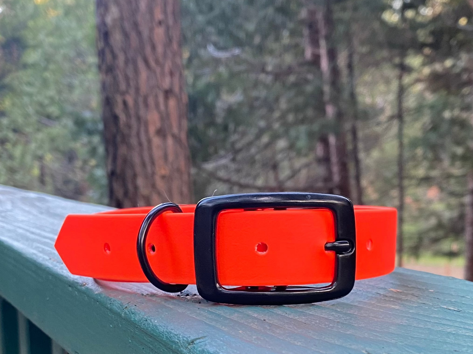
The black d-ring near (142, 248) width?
2.9 cm
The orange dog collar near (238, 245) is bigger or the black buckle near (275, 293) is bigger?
the orange dog collar
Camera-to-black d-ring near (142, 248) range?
26.7 cm
